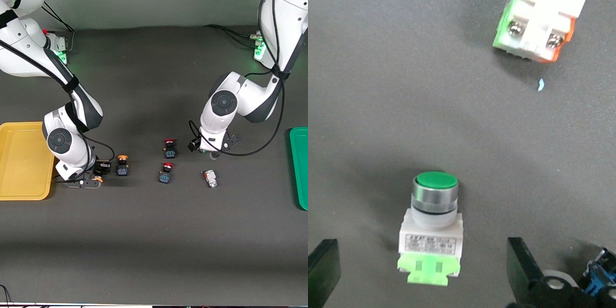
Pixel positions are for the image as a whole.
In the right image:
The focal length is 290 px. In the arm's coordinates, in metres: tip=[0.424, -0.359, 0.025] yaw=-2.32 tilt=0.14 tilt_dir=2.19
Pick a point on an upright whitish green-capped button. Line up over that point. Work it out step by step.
Upright whitish green-capped button: at (433, 223)
Spot straight below the gripper: (424, 253)
Error right in the picture ≈ 0.006 m
Error up in the picture ≈ 0.018 m
Picture right, in the arm's axes = (cos(yaw), sin(yaw)) = (cos(-2.32), sin(-2.32)) = (-0.681, -0.732)
Picture up, in the arm's axes = (-sin(yaw), cos(yaw)) = (0.732, -0.681)
Move = error right * picture right + error up * picture up = 0.006 * (-0.681, -0.732) + 0.018 * (0.732, -0.681) = (0.009, -0.017) m
New position = tip + move = (0.424, -0.359) + (0.009, -0.017) = (0.433, -0.376) m
Distance to move = sqrt(0.009^2 + (-0.017)^2) = 0.019 m
Lined up to begin with (within 0.02 m)? 0.019 < 0.02, so yes
